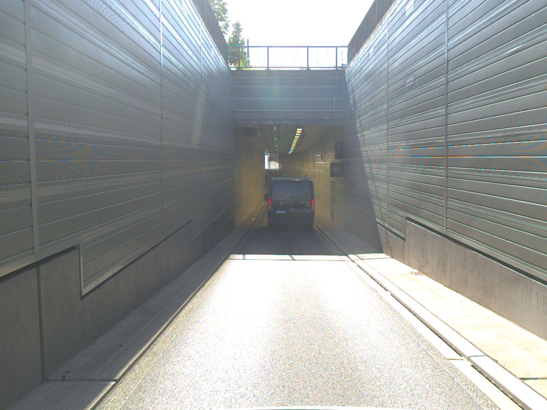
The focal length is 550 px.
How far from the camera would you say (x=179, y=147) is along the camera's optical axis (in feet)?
35.7

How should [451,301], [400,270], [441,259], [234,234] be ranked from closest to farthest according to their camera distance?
[451,301]
[441,259]
[400,270]
[234,234]

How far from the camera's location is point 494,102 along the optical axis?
24.1ft

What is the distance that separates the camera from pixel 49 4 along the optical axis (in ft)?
15.7

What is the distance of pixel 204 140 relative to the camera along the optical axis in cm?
1443

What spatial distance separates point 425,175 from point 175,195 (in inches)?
194

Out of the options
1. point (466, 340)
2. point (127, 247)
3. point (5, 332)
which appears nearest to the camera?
point (5, 332)

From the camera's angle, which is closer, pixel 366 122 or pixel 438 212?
pixel 438 212

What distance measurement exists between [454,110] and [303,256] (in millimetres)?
6389

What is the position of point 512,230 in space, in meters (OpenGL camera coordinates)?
(3.01, -0.30, -6.87)

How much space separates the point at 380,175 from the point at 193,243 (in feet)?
19.7

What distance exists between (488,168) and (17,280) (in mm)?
6076

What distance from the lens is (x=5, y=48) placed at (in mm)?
3996

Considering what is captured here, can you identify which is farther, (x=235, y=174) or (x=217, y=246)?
(x=235, y=174)

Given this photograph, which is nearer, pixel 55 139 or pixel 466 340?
pixel 55 139

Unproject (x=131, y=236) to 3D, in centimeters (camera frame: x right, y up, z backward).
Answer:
(-186, -39, -728)

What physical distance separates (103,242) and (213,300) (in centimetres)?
252

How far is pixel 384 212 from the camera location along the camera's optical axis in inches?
597

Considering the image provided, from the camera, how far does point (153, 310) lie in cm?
738

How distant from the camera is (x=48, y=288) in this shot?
473 centimetres

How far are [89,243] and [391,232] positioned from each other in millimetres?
9728

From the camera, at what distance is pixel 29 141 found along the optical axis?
436cm

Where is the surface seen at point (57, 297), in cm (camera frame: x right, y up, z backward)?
(-189, -77, -490)
